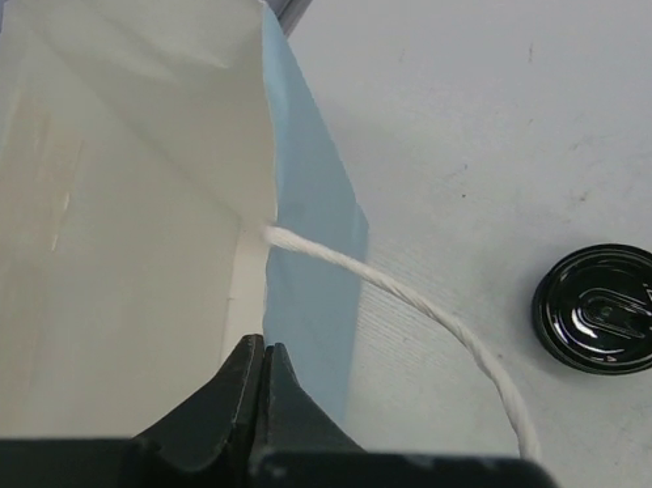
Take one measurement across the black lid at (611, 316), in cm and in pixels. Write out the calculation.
True span: about 8.9 cm
Edge pixels: (611, 245), (611, 373)
Apparent span = 373 - 245 = 128 px
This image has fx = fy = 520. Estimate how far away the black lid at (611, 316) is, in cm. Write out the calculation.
Distance = focal length * true span / apparent span = 520 * 8.9 / 128 = 36.2 cm
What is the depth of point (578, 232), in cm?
41.3
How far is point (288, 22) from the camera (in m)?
0.474
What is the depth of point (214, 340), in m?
0.424
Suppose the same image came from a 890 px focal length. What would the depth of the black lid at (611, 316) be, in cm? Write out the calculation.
Distance = focal length * true span / apparent span = 890 * 8.9 / 128 = 61.9 cm
